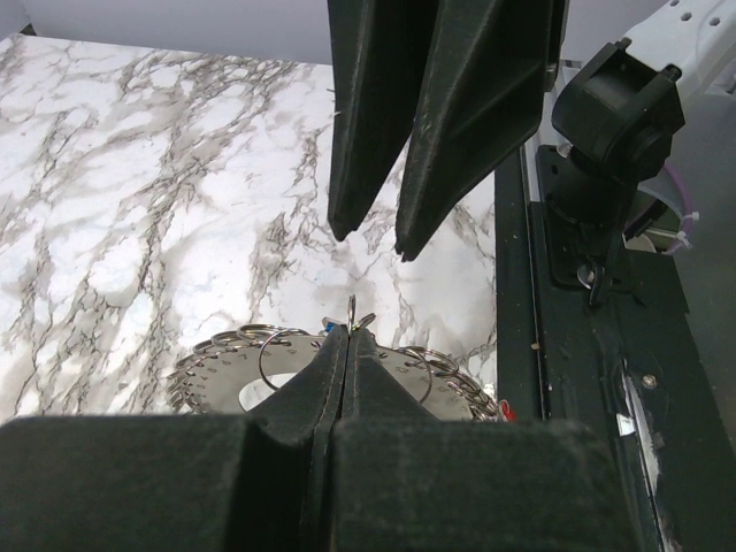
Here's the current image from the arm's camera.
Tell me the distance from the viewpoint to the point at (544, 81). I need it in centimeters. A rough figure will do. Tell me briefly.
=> 15 cm from the camera.
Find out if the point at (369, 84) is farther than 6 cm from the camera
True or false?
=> True
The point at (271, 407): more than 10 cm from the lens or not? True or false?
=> False
